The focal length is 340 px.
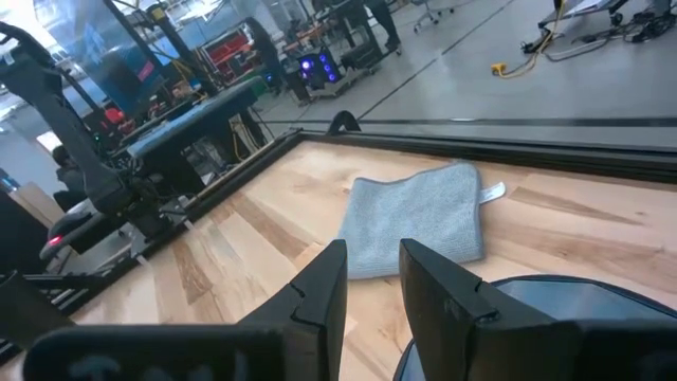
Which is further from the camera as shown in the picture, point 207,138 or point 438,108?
point 438,108

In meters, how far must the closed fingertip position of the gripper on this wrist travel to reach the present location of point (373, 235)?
0.241

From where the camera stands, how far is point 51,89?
57.4 cm

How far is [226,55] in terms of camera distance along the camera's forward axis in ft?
15.692

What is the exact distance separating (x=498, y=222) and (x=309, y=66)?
4794 millimetres

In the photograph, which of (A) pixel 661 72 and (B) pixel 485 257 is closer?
(B) pixel 485 257

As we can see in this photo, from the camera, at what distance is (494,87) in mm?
2591

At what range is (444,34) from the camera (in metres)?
4.468

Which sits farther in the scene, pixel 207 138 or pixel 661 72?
pixel 661 72

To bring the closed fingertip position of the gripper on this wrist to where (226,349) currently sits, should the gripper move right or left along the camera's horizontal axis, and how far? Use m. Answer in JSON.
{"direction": "left", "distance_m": 0.022}

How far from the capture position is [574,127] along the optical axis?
1735 millimetres

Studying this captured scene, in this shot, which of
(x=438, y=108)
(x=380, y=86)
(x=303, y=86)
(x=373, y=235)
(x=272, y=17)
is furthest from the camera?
(x=303, y=86)

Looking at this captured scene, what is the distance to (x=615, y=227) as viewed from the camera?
24.7 cm

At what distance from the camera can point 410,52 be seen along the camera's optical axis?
4.596 metres

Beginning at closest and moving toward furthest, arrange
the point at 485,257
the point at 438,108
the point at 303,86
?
1. the point at 485,257
2. the point at 438,108
3. the point at 303,86

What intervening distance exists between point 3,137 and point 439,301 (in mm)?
5918

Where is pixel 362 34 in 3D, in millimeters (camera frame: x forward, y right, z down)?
(4646, 312, -2143)

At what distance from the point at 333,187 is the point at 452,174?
200 mm

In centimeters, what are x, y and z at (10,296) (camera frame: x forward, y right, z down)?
(48.2, -46.7, 14.8)

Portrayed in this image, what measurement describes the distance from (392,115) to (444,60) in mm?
1059

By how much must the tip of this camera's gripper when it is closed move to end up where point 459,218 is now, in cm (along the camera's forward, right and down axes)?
(19.6, 9.7, 0.5)

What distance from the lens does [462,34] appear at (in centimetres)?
412.5

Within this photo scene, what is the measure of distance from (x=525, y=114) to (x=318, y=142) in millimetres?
1802

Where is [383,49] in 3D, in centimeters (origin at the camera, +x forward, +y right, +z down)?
(489.0, 63.0, -204.3)

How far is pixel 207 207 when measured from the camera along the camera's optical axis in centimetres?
73.0

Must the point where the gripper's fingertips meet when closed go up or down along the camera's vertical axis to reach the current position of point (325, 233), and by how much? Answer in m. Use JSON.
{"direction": "down", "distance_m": 0.033}

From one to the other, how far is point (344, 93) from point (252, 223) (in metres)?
4.225
